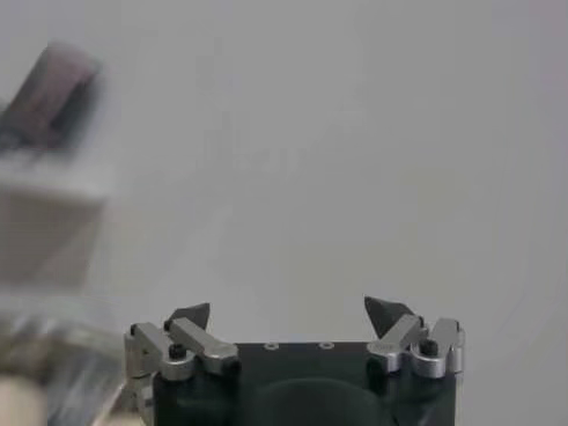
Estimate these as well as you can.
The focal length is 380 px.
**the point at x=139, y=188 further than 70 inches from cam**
nope

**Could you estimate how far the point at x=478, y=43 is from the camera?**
19.5 inches

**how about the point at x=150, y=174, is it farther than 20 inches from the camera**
yep

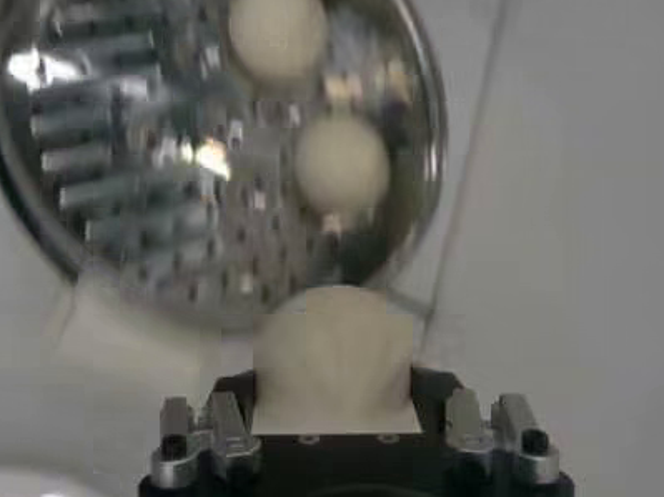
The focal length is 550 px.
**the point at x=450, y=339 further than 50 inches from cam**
nope

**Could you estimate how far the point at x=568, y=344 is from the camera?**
19.7 inches

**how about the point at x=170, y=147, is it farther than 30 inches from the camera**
nope

